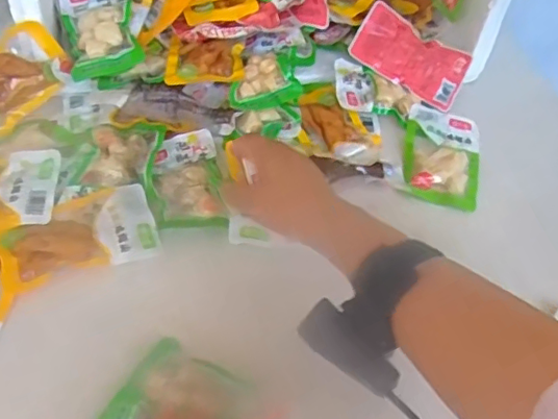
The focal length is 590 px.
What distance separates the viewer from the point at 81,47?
600 millimetres

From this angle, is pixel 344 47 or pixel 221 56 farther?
pixel 344 47

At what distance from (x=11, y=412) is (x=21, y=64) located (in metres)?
0.347

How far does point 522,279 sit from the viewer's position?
0.558m

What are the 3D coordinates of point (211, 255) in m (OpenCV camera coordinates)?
(-0.058, 0.040, 0.509)

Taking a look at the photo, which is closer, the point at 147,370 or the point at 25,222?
the point at 147,370

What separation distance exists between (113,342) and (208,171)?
189mm

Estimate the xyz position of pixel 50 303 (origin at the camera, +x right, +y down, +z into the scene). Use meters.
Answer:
(-0.185, 0.076, 0.477)

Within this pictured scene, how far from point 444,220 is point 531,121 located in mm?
189

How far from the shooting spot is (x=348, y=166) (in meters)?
0.592

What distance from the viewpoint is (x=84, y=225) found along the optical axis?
52.1 centimetres

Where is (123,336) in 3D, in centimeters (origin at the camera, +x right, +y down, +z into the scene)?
(-12.3, 10.0, 46.5)

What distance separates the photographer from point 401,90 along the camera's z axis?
67.9 centimetres

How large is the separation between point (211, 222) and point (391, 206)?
18.0 centimetres

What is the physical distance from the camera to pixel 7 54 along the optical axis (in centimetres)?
58.7

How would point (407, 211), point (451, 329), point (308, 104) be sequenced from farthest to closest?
point (308, 104)
point (407, 211)
point (451, 329)

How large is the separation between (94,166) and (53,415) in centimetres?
23.0

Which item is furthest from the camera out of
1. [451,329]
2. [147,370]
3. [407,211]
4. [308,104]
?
[308,104]

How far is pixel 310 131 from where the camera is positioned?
25.21 inches

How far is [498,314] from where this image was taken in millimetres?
331

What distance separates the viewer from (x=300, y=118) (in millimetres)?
642

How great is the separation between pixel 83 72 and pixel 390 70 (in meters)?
0.347

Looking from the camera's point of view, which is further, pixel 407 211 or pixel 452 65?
pixel 452 65
